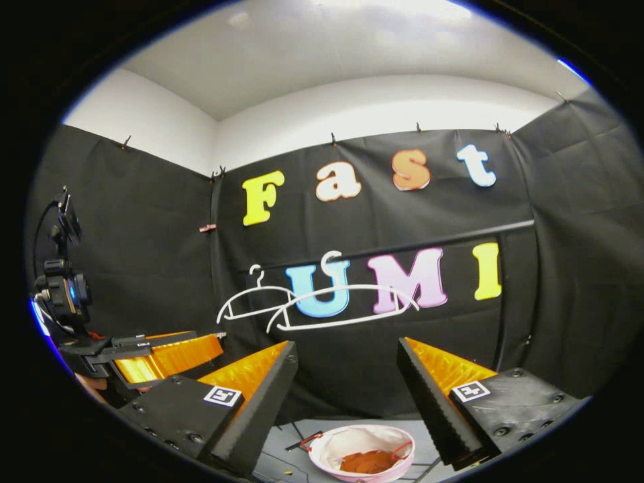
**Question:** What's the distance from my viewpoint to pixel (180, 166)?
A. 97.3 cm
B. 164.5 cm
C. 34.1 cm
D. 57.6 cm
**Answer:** A

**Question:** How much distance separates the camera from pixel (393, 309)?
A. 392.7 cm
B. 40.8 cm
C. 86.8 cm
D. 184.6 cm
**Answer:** C

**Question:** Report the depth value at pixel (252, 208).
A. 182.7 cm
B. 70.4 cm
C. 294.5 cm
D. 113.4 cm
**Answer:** D

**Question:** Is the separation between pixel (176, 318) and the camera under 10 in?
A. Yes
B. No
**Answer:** B

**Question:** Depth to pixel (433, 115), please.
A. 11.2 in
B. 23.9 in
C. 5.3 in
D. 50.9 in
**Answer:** D

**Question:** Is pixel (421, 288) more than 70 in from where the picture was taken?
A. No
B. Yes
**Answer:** A

